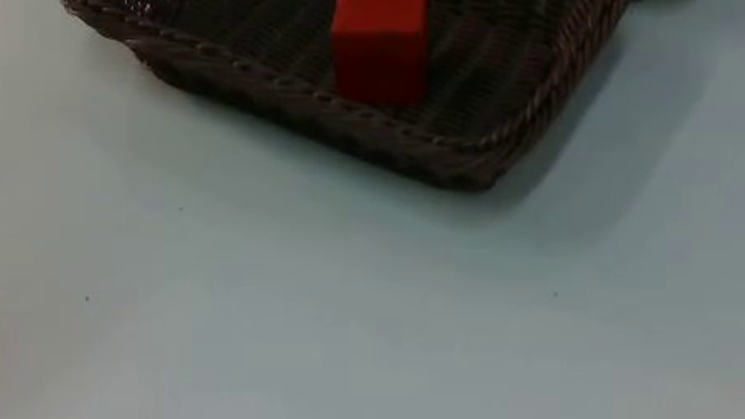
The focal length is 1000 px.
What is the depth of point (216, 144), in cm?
56.9
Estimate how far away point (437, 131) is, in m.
0.548
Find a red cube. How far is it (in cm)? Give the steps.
Location: (379, 12)
Edge pixels: (333, 41), (426, 41)
Apparent size = 426 − 333 = 93 px
Physical size ≈ 4.9 cm
Distance = focal length × physical size ÷ apparent size = 1000 × 4.9 ÷ 93 = 52.7 cm
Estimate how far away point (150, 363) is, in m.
0.471
